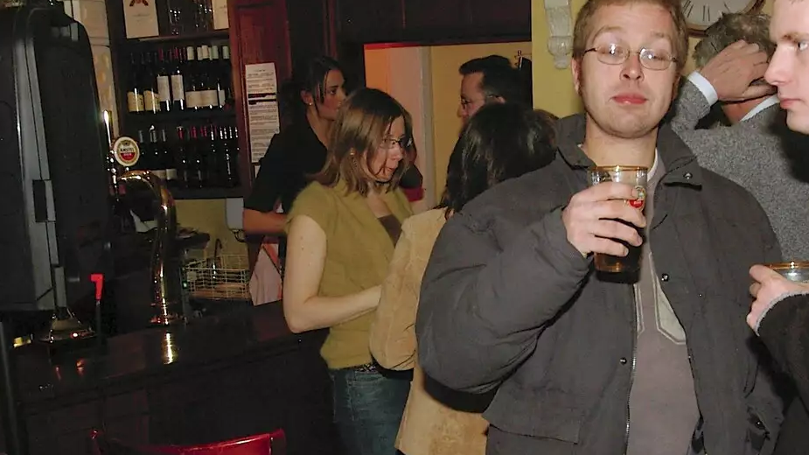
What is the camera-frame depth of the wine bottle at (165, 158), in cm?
691.8
